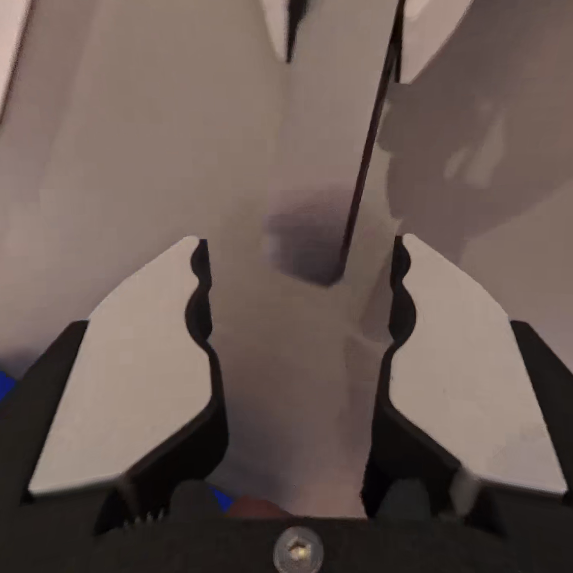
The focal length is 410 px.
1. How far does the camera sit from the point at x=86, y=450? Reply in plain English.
The range from the camera to the point at x=86, y=450 is 0.067 m.
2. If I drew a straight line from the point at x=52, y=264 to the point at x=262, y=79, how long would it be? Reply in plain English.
Going straight from the point at x=52, y=264 to the point at x=262, y=79 covers 0.207 m.
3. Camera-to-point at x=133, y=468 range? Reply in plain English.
Along the camera's viewing axis, the point at x=133, y=468 is 0.064 m out.
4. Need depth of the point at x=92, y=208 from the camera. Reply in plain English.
The camera is separated from the point at x=92, y=208 by 0.305 m.
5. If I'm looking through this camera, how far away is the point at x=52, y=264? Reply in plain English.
The scene depth at the point at x=52, y=264 is 0.318 m.
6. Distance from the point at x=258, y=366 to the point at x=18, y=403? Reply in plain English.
The estimated distance from the point at x=258, y=366 to the point at x=18, y=403 is 0.188 m.
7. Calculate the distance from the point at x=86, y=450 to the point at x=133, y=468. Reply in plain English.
The Euclidean distance from the point at x=86, y=450 to the point at x=133, y=468 measures 0.009 m.
